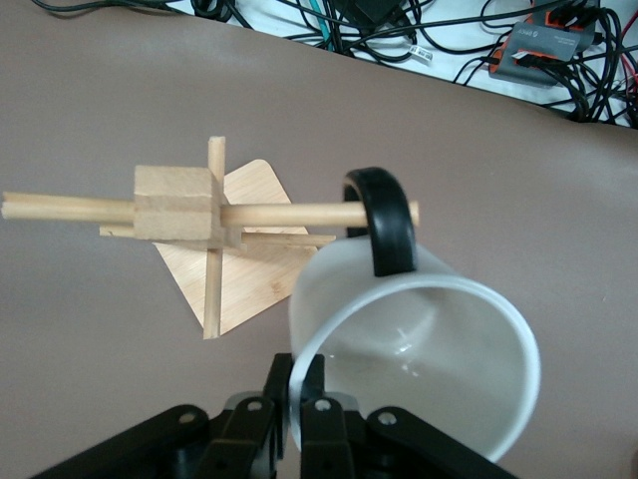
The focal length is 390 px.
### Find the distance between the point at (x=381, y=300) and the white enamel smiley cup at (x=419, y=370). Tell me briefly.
roughly 39 millimetres

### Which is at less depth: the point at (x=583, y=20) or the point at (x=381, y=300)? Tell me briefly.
Pretty sure it's the point at (x=381, y=300).

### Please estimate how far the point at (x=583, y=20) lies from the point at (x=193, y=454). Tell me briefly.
Straight line: 667 millimetres.

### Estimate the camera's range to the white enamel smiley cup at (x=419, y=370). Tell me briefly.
Roughly 194 millimetres from the viewpoint.

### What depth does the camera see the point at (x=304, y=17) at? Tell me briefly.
Somewhere near 491 millimetres.

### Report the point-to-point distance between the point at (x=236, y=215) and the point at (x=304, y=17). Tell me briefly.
My estimate is 435 millimetres.

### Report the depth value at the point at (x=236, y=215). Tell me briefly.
I'd say 157 millimetres.

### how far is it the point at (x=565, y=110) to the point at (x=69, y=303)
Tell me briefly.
Just about 690 millimetres.

